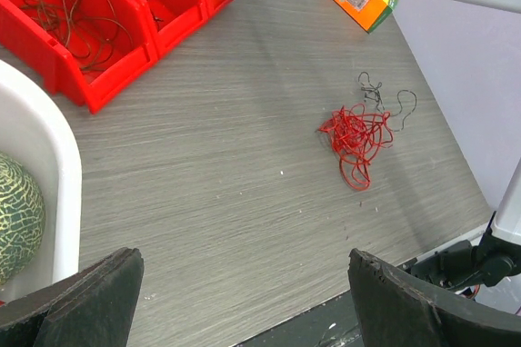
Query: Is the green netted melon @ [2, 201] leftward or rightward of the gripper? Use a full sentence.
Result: To bring the tool in line with the green netted melon @ [2, 201], nudge it left.
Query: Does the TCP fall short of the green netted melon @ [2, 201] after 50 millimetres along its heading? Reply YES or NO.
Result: YES.
